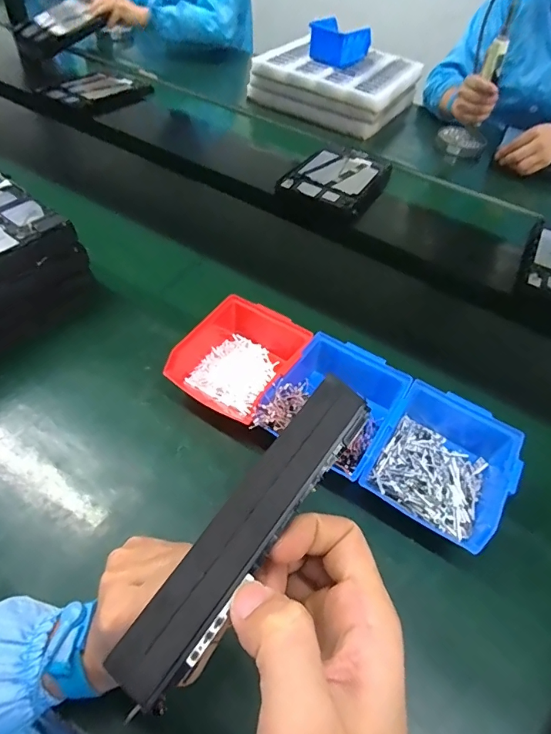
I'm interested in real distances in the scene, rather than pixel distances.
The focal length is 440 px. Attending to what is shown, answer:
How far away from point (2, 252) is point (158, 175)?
1.890ft

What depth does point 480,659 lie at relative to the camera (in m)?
0.375

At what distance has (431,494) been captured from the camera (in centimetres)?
43.6

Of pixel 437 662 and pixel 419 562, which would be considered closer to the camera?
pixel 437 662

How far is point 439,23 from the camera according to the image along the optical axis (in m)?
2.080

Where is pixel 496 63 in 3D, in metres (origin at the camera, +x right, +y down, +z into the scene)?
(0.444, -0.610, 0.884)

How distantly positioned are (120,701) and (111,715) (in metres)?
0.010

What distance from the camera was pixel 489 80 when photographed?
91.0cm

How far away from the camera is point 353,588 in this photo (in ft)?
0.610

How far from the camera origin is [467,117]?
95.6 centimetres

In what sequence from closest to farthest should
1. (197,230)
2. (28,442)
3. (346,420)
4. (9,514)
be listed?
(346,420)
(9,514)
(28,442)
(197,230)

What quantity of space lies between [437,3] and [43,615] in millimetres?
2678

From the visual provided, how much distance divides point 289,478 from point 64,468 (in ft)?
1.155

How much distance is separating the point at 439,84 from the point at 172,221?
784 millimetres

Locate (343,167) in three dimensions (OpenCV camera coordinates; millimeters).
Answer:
(140, -407, 898)

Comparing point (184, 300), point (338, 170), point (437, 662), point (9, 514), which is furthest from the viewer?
point (338, 170)

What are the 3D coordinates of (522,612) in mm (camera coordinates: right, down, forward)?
(222, 221, 395)

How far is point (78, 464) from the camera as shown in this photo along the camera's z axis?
1.518ft

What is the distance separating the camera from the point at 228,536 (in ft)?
0.594

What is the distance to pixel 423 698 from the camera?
35.6cm

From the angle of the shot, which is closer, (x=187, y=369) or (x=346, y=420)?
(x=346, y=420)

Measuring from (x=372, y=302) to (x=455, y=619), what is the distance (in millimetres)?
669
